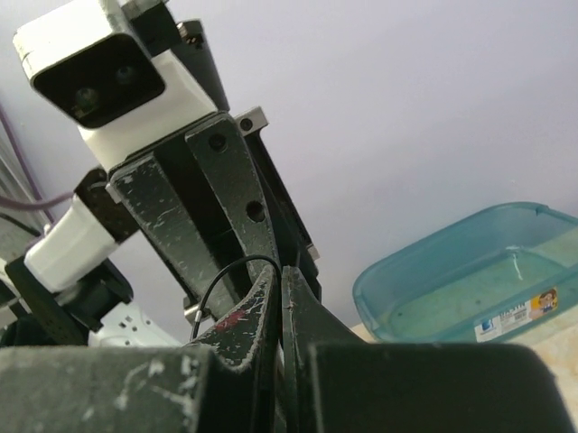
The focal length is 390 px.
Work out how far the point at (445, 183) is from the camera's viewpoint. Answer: Somewhere near 28.0 in.
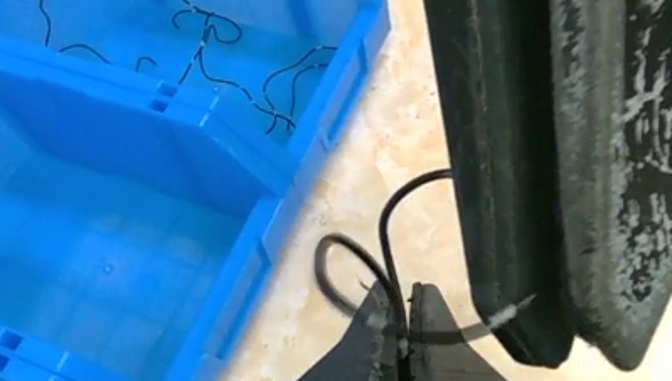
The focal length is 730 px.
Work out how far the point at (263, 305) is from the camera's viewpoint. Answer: Somewhere near 18.3 in.
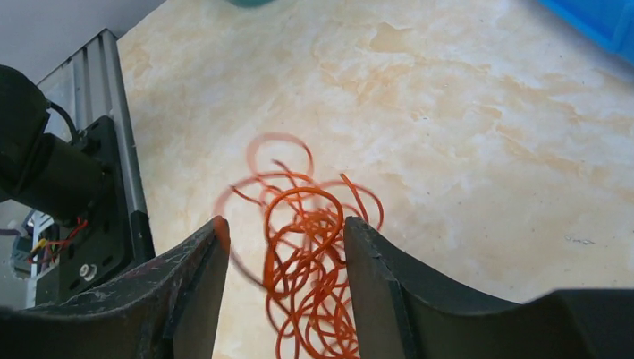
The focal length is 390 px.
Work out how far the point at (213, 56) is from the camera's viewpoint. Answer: Somewhere near 15.5 in.
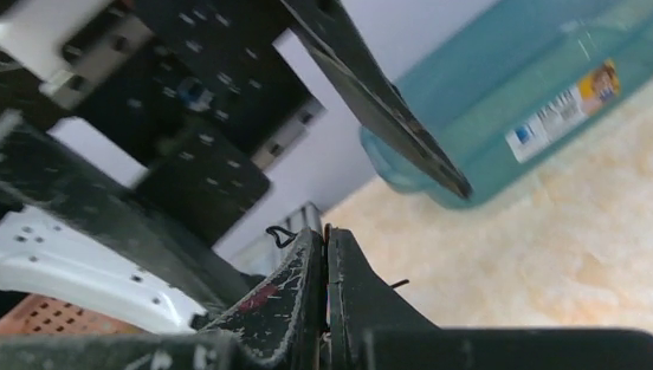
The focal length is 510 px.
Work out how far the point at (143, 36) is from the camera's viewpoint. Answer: Somewhere near 7.2 in.
